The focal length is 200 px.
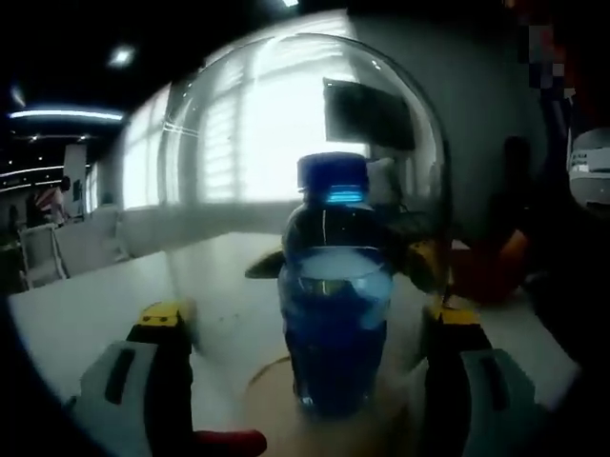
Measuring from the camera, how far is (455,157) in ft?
3.16

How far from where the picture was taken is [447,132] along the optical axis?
0.96m

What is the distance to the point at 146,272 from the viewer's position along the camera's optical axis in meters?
0.45

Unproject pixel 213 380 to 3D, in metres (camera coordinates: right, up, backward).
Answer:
(-0.111, -0.184, -0.159)

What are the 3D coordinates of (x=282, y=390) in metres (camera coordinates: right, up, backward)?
(-0.028, -0.176, -0.153)

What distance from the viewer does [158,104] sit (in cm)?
192.3

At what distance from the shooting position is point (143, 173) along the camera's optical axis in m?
2.11

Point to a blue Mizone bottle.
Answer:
[334, 324]

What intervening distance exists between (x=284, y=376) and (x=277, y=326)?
113mm

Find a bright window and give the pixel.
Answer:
(276,114)

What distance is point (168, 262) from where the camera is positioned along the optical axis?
1.853ft

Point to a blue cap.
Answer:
[332,173]

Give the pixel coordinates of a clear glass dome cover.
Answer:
(238, 143)

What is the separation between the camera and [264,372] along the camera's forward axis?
178 millimetres

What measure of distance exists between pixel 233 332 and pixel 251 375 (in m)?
0.10

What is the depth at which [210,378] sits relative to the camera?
0.16 metres
